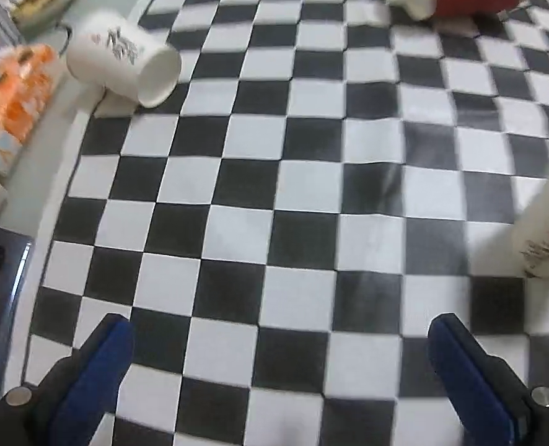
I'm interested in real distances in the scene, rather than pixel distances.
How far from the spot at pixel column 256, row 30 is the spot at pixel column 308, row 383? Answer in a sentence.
Measured in 3D, the distance from the spot at pixel column 308, row 383 to the spot at pixel column 256, row 30 is 30.4 centimeters.

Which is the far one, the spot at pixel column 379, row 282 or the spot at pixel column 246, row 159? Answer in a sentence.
Between the spot at pixel column 246, row 159 and the spot at pixel column 379, row 282, the one that lies farther from the camera is the spot at pixel column 246, row 159.

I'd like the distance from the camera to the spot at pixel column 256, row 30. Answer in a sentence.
The z-distance from the camera to the spot at pixel column 256, row 30 is 33.0 centimeters.

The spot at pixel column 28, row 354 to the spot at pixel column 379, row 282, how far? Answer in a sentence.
As the crow flies, the spot at pixel column 28, row 354 to the spot at pixel column 379, row 282 is 26.2 centimeters.

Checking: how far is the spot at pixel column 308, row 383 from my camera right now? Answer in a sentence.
The estimated depth of the spot at pixel column 308, row 383 from the camera is 21.2 centimeters.

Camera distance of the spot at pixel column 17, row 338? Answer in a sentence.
In camera coordinates, the spot at pixel column 17, row 338 has a depth of 24.1 centimeters.

